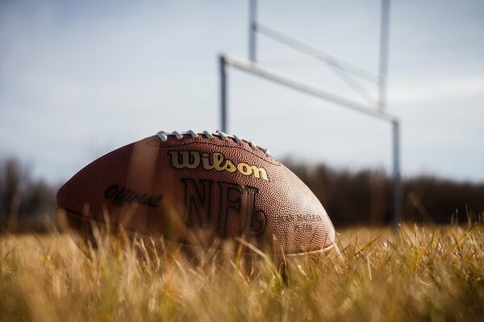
Q: Give me a length estimate for the white lace at (x=209, y=135).
A: about 0.112 metres
Q: If you measured the wilson logo at (x=214, y=163) with a tape, what would you get along its longest side?
A: about 0.098 metres
Q: how big is the brown football at (x=198, y=193) lengthwise
A: about 0.247 metres
